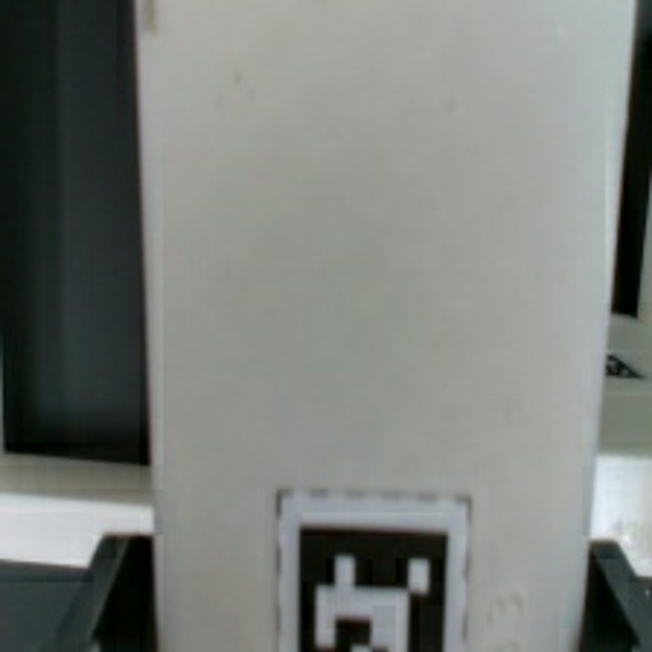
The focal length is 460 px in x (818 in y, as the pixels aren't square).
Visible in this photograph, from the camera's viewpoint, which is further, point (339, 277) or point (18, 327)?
point (18, 327)

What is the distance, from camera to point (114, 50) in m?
0.233

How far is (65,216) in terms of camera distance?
24.2cm

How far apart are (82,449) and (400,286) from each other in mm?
249

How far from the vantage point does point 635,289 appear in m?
0.253

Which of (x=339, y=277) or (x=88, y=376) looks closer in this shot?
(x=339, y=277)

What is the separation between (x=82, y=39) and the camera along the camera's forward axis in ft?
0.762

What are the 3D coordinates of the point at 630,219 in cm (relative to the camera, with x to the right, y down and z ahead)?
(16.4, -3.1, 25.2)

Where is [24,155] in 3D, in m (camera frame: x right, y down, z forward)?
(-0.158, -0.048, 0.239)

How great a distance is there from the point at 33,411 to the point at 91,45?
0.116 meters

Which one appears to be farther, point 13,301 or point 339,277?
point 13,301

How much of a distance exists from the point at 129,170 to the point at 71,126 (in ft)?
0.102

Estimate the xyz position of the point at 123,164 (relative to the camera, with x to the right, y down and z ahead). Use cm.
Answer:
(-10.8, -4.6, 24.0)

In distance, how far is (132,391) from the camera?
0.253m

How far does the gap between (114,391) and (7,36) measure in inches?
4.50

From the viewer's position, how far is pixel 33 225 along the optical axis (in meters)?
0.242

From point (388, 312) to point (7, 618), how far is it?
0.284 m

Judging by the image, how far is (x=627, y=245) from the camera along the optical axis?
9.98 inches

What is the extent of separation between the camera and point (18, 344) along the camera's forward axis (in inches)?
9.74

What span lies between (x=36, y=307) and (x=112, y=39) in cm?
9.0

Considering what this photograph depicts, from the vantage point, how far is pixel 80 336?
0.249 meters
